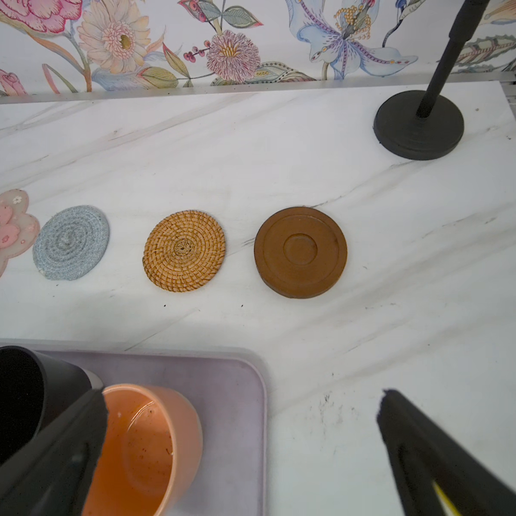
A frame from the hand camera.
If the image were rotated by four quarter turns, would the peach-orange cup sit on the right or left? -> Left.
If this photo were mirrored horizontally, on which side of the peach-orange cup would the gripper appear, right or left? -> Left.
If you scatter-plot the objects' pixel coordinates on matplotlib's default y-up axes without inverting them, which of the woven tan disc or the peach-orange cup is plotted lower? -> The woven tan disc.
